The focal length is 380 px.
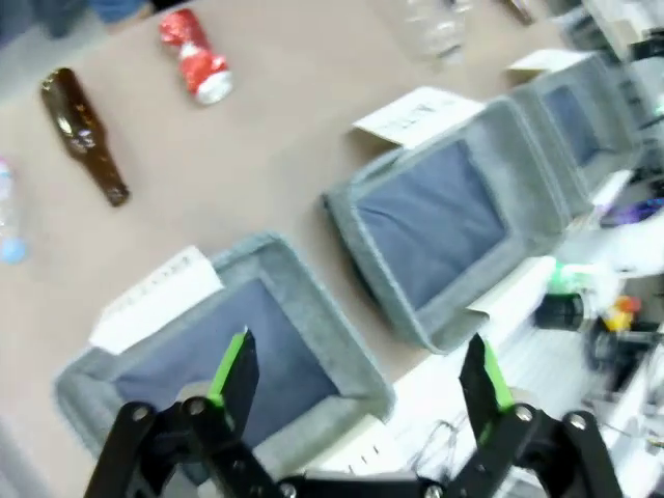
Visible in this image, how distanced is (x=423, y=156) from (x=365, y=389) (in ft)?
0.989

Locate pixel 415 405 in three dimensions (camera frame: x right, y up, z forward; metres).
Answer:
(0.144, -0.260, 0.604)

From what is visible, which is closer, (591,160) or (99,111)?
(99,111)

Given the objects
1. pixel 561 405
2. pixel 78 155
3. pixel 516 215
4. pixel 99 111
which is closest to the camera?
pixel 78 155

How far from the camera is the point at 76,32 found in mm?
1139

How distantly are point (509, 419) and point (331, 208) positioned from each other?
1.129ft

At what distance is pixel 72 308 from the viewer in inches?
13.78

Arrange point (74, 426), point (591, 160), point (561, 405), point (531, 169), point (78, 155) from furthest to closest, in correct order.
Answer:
point (561, 405)
point (591, 160)
point (531, 169)
point (78, 155)
point (74, 426)

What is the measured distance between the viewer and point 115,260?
14.64 inches

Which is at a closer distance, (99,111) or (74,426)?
(74,426)

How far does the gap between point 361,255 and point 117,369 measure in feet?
0.974

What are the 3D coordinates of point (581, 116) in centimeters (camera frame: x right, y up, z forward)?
(50.5, 27.9, 60.9)

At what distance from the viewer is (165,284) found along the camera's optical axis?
0.315 meters

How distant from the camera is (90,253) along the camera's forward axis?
36.3 cm

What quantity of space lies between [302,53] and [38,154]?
1.205 ft

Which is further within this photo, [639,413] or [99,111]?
[639,413]

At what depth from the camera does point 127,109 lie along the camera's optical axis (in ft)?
1.268

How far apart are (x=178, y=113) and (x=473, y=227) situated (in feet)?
1.373

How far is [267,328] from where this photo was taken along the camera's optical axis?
1.361 feet

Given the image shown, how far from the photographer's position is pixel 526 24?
59.7cm

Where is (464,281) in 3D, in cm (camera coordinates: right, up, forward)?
(18.0, -3.7, 49.1)

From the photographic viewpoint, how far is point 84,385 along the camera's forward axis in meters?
0.314

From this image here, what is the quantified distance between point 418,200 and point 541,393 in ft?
1.901
